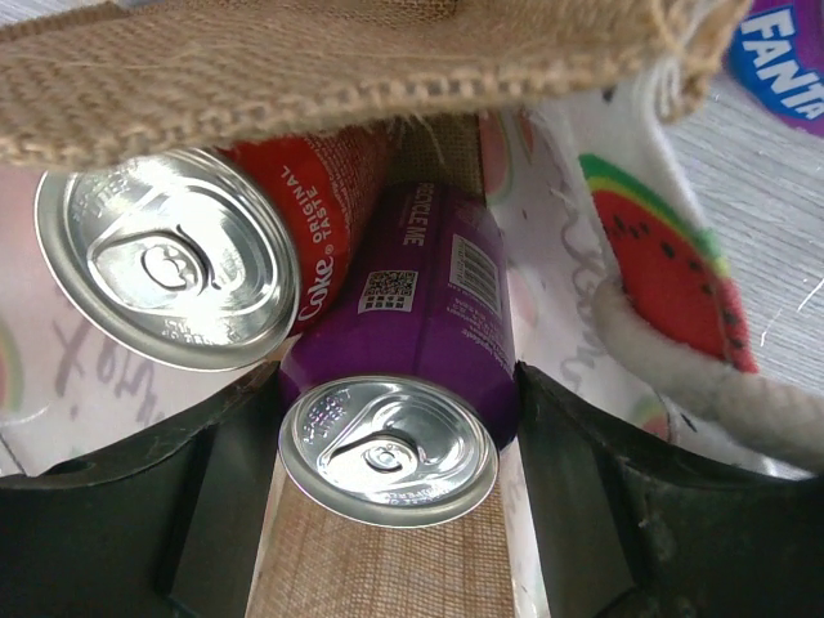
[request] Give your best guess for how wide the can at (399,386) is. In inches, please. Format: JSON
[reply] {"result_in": 2.3}
